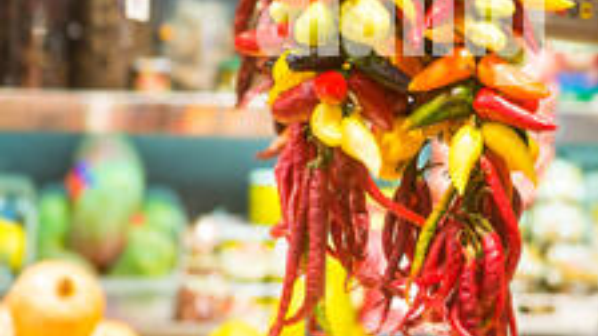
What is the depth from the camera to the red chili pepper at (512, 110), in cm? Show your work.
Edge pixels: (475, 94), (552, 131)
Actual size across the line of sight ≈ 6.3 cm
Size in pixels = √((552 − 475)² + (131 − 94)²) = 85 px
Focal length ≈ 1550 px
Depth = focal length × actual size / size in pixels = 1550 × 6.3 / 85 = 114.9 cm
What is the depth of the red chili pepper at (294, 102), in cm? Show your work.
Edge pixels: (301, 82), (300, 122)
Actual size across the line of sight ≈ 3.1 cm
Size in pixels = √((301 − 300)² + (122 − 82)²) = 40 px
Depth = focal length × actual size / size in pixels = 1550 × 3.1 / 40 = 120.1 cm
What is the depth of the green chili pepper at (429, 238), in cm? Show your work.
Edge pixels: (452, 185), (409, 276)
Actual size across the line of sight ≈ 7.4 cm
Size in pixels = √((452 − 409)² + (276 − 185)²) = 101 px
Depth = focal length × actual size / size in pixels = 1550 × 7.4 / 101 = 113.6 cm
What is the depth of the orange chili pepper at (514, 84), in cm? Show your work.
Edge pixels: (477, 65), (548, 98)
Actual size across the line of sight ≈ 5.9 cm
Size in pixels = √((548 − 477)² + (98 − 65)²) = 78 px
Depth = focal length × actual size / size in pixels = 1550 × 5.9 / 78 = 117.2 cm
